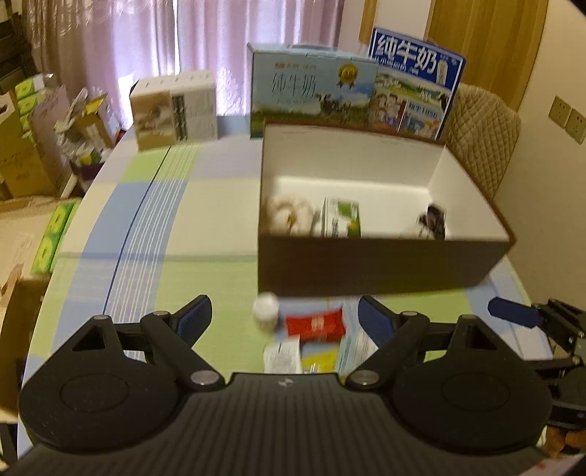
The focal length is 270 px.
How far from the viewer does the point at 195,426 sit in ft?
0.14

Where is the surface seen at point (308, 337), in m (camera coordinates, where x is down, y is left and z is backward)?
(0.110, -0.023, -0.277)

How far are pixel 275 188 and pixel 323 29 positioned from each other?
1196 mm

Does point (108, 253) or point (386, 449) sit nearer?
point (386, 449)

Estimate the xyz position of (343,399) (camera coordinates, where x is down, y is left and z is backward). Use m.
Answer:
(0.038, -0.013, -0.053)

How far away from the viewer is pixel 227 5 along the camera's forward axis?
3.268 ft

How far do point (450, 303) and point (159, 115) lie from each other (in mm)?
618

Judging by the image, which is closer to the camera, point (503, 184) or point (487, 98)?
point (487, 98)

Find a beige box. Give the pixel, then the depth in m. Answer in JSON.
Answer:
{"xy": [174, 109], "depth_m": 0.479}

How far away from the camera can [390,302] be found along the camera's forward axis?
1.110 ft

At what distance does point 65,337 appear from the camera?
248mm

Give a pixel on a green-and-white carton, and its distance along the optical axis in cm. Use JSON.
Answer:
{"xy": [342, 217], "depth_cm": 39.3}

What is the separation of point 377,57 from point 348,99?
0.461 ft

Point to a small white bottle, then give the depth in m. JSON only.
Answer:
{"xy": [265, 311], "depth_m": 0.270}

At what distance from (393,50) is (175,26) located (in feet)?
3.75

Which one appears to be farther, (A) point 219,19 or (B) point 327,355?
(A) point 219,19

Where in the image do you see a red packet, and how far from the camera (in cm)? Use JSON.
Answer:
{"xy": [316, 323], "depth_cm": 28.7}

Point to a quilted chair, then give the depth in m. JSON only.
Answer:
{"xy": [480, 135], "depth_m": 0.686}

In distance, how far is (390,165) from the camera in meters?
0.47

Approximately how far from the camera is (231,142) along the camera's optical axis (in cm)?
56.7

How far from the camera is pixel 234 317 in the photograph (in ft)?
1.02

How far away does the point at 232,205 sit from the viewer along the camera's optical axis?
0.44 metres
